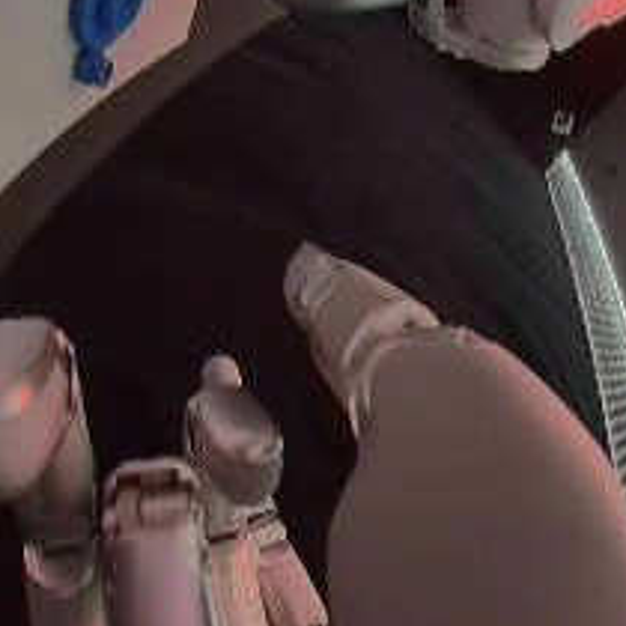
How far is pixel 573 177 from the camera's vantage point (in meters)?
2.511

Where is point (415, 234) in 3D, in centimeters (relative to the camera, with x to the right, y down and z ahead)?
(32.1, -20.7, 125.4)

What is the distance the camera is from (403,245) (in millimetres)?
1185

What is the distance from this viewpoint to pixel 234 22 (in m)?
0.501

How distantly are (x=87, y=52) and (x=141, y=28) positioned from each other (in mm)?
79

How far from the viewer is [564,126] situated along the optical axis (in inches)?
106.63

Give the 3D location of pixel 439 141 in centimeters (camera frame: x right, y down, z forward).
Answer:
(54.8, -63.0, 171.7)

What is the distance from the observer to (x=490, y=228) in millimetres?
1619

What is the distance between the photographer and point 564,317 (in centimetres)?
171.2

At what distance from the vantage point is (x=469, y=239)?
144.5 cm

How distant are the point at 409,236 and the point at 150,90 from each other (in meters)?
0.960

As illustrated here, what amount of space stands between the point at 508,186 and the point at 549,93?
3.963 ft

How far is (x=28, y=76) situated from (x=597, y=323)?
226.3cm

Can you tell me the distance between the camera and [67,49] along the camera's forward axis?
21.3cm

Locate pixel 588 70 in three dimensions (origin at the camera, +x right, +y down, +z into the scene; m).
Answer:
(1.905, -1.510, 2.351)

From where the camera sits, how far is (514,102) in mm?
2738
